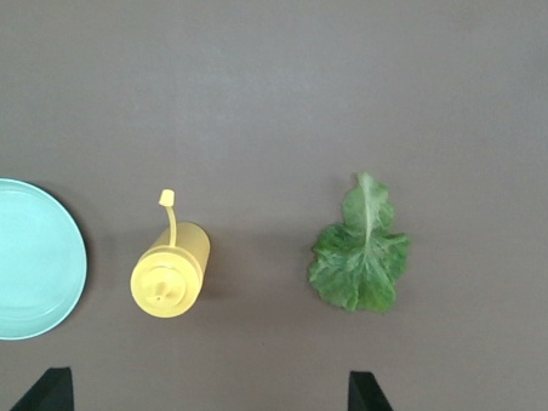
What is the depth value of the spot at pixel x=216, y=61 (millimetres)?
551 mm.
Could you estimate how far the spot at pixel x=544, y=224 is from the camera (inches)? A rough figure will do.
23 in.
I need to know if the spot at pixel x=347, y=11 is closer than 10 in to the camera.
No.
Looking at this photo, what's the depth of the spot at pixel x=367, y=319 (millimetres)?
597 mm.
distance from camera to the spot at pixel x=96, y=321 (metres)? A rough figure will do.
0.58 m.
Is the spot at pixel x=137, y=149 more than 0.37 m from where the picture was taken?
Yes.
